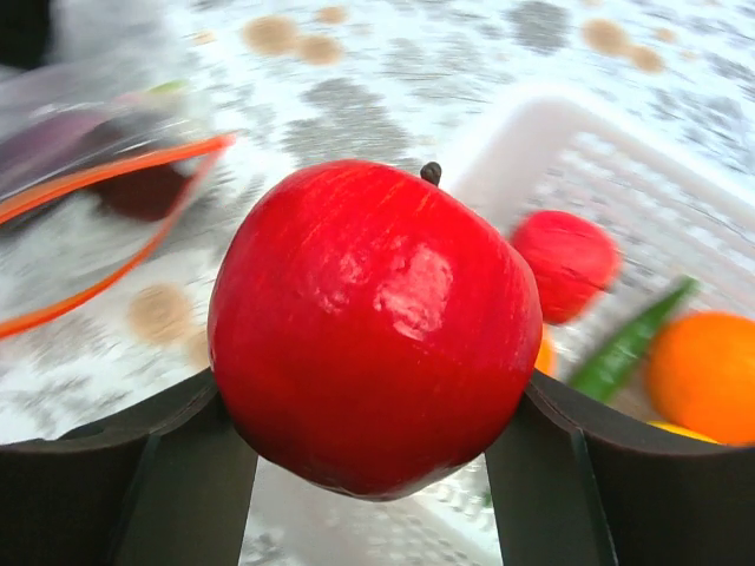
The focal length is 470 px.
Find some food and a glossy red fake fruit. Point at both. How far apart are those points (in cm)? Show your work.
Food: at (701, 368), depth ≈ 24.8 cm
Glossy red fake fruit: at (375, 321), depth ≈ 8.3 cm
Gap across the image ≈ 17.9 cm
Depth gap = 24.8 - 8.3 = 16.5 cm
Straight-line distance = √(gap across the image² + depth gap²) = √(17.9² + 16.5²) = 24.3 cm
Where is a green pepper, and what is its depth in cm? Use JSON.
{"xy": [604, 372], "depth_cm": 28.0}
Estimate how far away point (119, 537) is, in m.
0.06
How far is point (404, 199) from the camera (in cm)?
9.3
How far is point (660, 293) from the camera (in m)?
0.30
